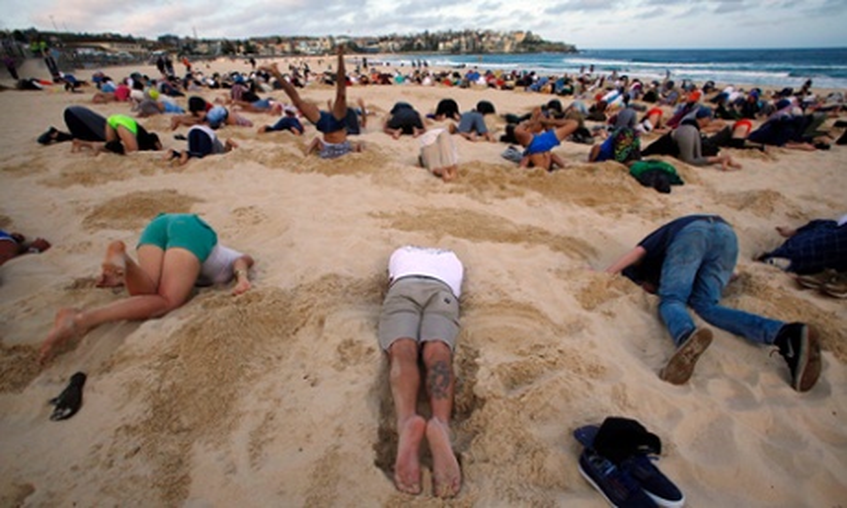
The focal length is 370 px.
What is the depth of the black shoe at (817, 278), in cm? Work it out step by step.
Edge pixels: (794, 280), (839, 272)
Real span across the line of sight: about 37.9 cm
Apparent span = sqrt((839 - 794)^2 + (280 - 272)^2) = 46 px
Distance = focal length * real span / apparent span = 370 * 37.9 / 46 = 304.8 cm
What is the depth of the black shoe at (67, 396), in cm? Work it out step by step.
Edge pixels: (87, 376), (50, 419)
Real span across the line of sight: about 29.9 cm
Apparent span = sqrt((87 - 50)^2 + (419 - 376)^2) = 57 px
Distance = focal length * real span / apparent span = 370 * 29.9 / 57 = 194.1 cm
